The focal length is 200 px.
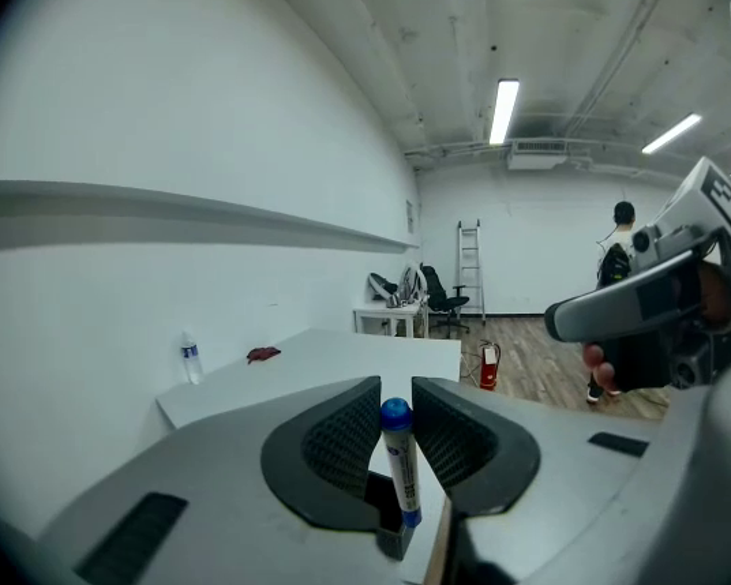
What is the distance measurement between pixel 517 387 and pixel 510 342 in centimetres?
106.2

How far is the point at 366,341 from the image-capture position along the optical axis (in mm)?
1101

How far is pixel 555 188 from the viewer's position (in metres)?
2.59

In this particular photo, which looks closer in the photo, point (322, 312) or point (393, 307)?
point (322, 312)

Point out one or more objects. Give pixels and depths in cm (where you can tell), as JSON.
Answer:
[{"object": "dark pen holder", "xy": [390, 533]}, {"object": "blue cap", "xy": [396, 413], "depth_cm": 10.1}]

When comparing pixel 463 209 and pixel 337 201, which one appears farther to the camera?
pixel 463 209

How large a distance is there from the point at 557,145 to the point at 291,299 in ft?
13.48

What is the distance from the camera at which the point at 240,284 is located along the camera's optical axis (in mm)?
914

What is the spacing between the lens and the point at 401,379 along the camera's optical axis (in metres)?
0.71

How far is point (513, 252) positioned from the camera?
10.260 ft

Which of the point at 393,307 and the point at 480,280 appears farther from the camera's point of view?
the point at 480,280

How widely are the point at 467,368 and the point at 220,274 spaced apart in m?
2.23

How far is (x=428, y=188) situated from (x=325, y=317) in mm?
3428

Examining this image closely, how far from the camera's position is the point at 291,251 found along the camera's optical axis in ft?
3.92

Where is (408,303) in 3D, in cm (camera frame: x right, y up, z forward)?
(39.2, -10.2, 185.5)

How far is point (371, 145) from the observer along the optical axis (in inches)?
71.76

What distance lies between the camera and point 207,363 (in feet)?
2.49

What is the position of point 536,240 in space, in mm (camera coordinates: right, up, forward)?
(3073, 919, 2912)
